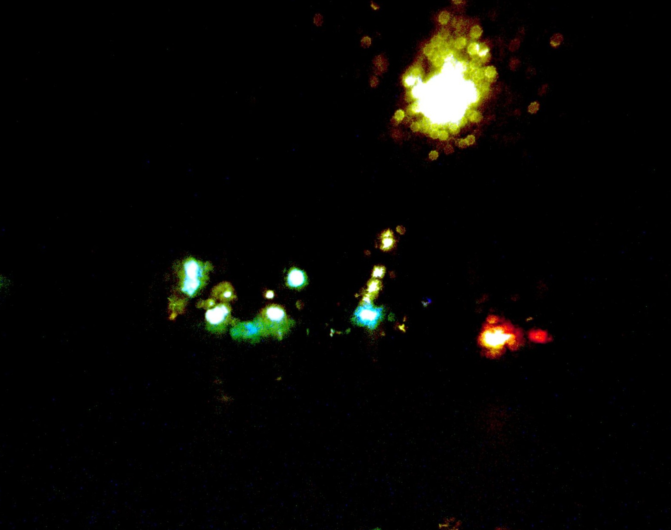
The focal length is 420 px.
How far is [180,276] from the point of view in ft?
72.4

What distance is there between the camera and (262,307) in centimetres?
2407

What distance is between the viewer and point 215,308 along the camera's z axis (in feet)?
72.7

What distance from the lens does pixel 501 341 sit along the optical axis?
316 inches

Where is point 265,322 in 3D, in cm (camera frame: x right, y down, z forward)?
(-391, 334, 2392)

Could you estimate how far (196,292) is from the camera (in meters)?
17.8

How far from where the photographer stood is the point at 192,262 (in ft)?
72.5

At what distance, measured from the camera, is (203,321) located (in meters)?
21.9

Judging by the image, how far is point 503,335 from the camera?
7941 millimetres

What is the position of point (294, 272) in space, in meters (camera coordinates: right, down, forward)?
(-2.35, 0.52, 25.35)

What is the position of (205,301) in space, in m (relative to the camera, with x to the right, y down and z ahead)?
(-5.34, 1.59, 17.82)

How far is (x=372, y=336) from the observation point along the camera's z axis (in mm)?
29677
